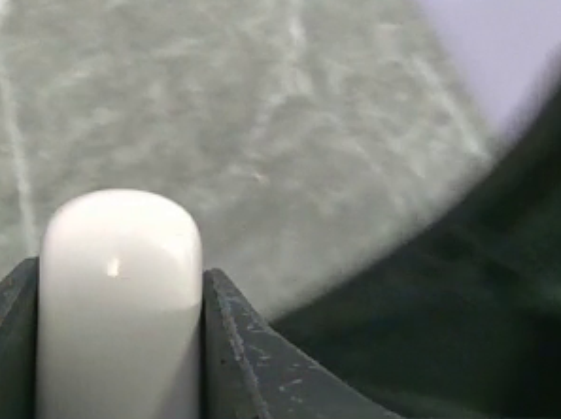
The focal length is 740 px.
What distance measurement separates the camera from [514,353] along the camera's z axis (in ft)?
0.496

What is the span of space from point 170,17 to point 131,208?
0.350 meters

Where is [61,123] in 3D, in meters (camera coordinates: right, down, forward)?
(-0.114, -0.045, 0.374)

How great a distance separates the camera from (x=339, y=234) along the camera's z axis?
1.577 ft

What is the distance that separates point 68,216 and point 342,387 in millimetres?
57

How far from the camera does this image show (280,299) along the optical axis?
431 mm

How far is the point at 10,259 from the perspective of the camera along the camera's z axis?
1.088 feet

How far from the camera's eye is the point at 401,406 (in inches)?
6.14

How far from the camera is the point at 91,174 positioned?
1.234ft

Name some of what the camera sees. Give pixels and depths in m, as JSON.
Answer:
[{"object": "white stapler", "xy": [118, 380], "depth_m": 0.117}]

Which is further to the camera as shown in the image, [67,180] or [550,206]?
[67,180]

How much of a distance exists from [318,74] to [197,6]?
102mm

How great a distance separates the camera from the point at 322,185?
0.486 meters

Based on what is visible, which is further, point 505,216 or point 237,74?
point 237,74

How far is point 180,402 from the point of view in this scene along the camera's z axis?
0.392 ft

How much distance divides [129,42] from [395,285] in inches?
12.05

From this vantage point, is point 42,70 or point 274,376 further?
point 42,70

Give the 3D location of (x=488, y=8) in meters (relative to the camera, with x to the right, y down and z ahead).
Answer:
(0.170, -0.167, 0.644)
